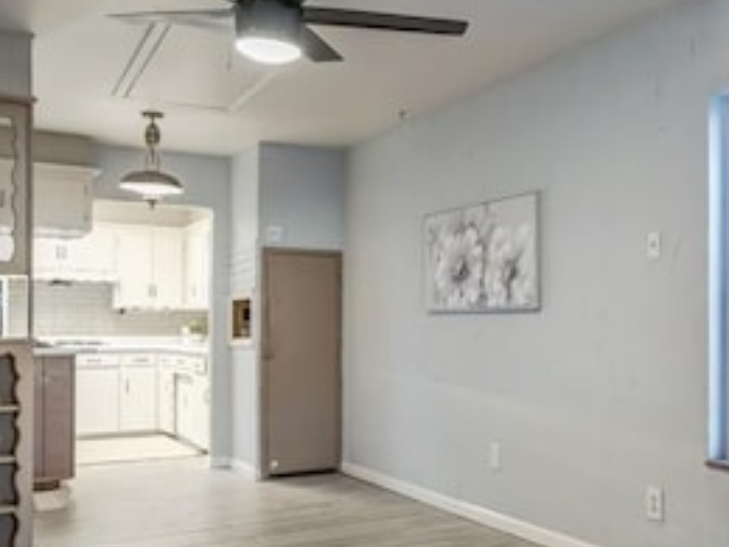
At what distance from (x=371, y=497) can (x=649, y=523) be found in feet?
8.28

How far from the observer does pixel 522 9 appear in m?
3.74

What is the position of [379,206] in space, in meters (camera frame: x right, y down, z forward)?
(0.14, -0.46, 6.32)

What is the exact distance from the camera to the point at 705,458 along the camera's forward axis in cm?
322

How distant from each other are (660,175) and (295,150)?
367cm

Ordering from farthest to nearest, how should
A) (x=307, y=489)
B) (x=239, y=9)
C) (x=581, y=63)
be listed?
(x=307, y=489), (x=581, y=63), (x=239, y=9)

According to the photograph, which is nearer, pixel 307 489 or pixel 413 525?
pixel 413 525

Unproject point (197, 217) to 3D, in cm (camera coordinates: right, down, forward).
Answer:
(-150, -51, 904)

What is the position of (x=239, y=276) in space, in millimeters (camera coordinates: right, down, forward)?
(-888, 39, 7097)

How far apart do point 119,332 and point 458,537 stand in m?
6.16

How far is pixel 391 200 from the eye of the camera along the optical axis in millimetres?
6145

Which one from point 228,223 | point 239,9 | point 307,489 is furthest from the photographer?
point 228,223

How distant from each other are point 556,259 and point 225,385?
3714 mm

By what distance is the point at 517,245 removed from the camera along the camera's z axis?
457cm

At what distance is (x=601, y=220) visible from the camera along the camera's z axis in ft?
12.9

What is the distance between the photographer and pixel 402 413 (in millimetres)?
5880

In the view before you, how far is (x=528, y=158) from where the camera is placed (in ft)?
14.9

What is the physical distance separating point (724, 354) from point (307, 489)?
142 inches

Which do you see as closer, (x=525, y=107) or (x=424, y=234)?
(x=525, y=107)

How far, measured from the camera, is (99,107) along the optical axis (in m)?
5.91

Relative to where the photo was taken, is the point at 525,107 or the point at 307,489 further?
the point at 307,489

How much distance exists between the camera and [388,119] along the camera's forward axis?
5836 millimetres

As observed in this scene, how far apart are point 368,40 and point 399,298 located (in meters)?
2.13
